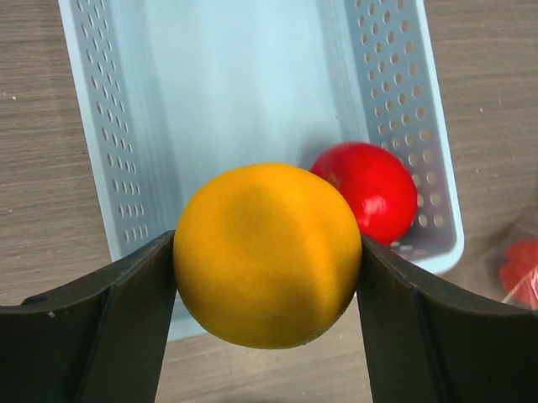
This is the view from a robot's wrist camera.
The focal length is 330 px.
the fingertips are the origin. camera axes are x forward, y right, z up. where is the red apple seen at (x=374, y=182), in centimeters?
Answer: [6.3, 7.0, 3.0]
